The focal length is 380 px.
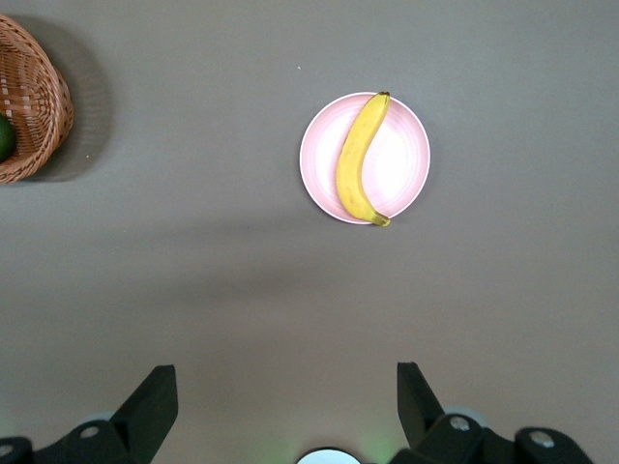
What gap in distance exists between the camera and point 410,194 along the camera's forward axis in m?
0.579

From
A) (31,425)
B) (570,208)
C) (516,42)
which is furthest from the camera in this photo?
(31,425)

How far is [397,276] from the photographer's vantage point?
623 mm

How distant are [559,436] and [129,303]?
68.7 centimetres

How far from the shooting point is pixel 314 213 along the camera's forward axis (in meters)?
0.610

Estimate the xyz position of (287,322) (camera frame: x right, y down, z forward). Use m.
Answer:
(-0.042, 0.154, 0.650)

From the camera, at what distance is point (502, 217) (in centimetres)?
59.4

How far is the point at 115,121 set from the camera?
59.6 cm

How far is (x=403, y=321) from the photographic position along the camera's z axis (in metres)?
0.638

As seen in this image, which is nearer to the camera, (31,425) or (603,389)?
(603,389)

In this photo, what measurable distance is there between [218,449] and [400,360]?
39.1 centimetres

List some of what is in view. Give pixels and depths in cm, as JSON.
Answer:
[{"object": "oval brown wicker basket", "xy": [34, 106], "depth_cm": 57.9}, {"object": "pale pink plate", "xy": [406, 159], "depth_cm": 57.6}, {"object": "yellow banana", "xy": [355, 159], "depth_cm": 55.4}]

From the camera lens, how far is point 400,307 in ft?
2.078

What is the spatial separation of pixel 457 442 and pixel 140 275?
64.5cm

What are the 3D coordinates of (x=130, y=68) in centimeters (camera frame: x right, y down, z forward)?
(-28.4, -25.8, 57.9)

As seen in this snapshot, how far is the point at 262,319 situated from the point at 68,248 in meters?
0.359

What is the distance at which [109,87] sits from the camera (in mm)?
586

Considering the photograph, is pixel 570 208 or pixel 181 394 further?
pixel 181 394
